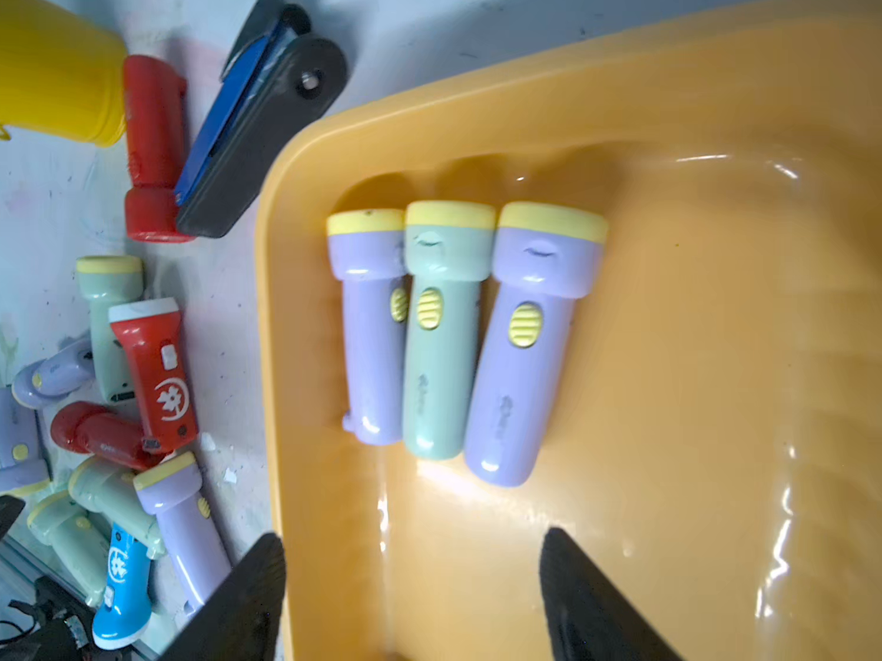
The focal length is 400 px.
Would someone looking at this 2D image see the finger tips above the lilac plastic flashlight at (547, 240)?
No.
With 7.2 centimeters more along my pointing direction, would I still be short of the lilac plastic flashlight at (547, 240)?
Yes.
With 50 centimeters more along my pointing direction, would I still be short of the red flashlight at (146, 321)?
No.
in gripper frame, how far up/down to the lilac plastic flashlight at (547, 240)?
4.2 centimeters up.
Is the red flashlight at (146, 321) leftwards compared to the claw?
Yes.
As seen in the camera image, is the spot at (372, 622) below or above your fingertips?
Below.
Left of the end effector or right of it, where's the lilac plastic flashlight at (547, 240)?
Right.
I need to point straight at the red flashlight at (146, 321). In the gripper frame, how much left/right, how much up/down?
20.3 centimeters left, then 5.3 centimeters down.
